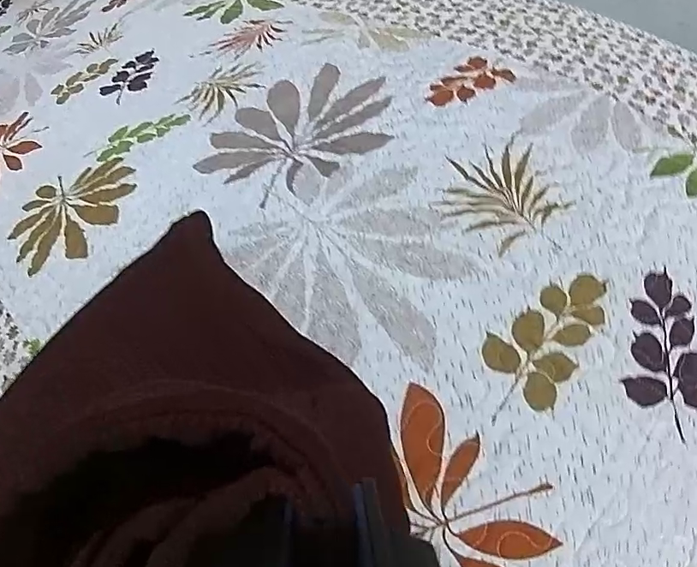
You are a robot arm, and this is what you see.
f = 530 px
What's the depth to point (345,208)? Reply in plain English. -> It's 15.2 inches away.
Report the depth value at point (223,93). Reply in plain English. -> It's roughly 20.3 inches from the lens.
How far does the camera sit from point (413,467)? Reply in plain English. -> Roughly 10.7 inches from the viewpoint.
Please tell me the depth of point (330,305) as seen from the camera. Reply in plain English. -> Somewhere near 13.4 inches.
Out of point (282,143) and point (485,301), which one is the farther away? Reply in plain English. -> I'd go with point (282,143).
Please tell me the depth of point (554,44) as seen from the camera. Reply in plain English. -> Looks like 19.0 inches.
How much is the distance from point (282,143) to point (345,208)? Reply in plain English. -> That's roughly 4.2 inches.
